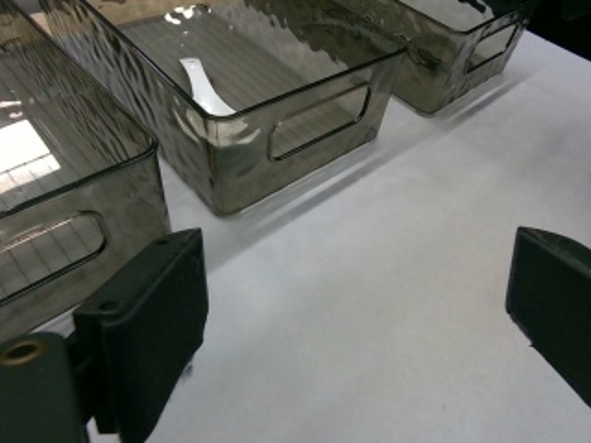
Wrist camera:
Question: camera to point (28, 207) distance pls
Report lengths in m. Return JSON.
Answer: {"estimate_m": 0.152}

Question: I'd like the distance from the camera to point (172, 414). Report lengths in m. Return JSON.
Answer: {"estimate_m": 0.181}

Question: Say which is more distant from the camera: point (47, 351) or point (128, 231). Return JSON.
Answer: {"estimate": "point (128, 231)"}

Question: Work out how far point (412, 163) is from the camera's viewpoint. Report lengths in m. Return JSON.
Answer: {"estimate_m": 0.303}

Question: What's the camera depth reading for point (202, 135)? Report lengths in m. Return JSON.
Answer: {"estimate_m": 0.208}

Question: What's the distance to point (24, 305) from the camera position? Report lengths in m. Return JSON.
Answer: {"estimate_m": 0.183}

